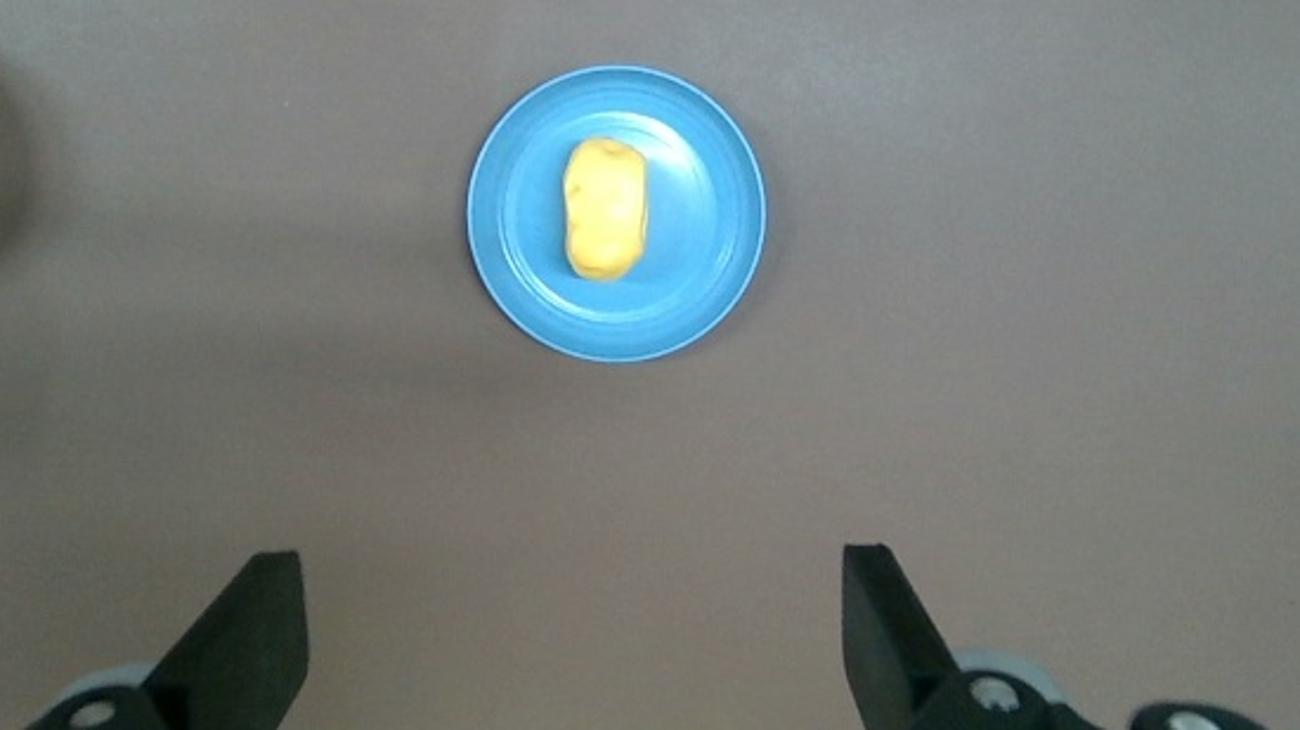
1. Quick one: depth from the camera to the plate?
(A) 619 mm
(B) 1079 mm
A
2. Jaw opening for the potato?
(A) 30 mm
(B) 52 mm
B
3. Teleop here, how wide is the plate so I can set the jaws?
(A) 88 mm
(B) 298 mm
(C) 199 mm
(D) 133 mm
C
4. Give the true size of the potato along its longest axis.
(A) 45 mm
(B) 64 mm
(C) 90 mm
C
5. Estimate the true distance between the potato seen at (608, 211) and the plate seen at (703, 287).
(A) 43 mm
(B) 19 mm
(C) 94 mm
C
